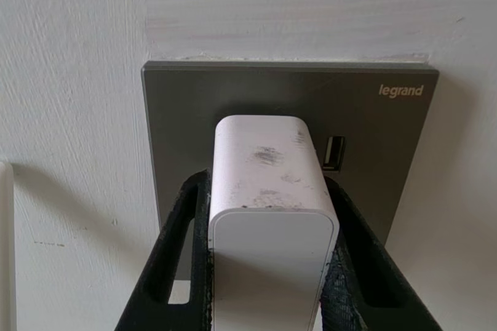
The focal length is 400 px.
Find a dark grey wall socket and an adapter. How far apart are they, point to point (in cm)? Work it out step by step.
Dark grey wall socket: pixel (288, 95), depth ≈ 12.2 cm
Adapter: pixel (272, 221), depth ≈ 9.4 cm
Difference across the image ≈ 3.8 cm
Depth difference = 12.2 - 9.4 = 2.8 cm
Distance = √(difference across the image² + depth difference²) = √(3.8² + 2.8²) = 4.7 cm
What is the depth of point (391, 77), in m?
0.116
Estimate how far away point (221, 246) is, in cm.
9.8
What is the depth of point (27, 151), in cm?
14.8
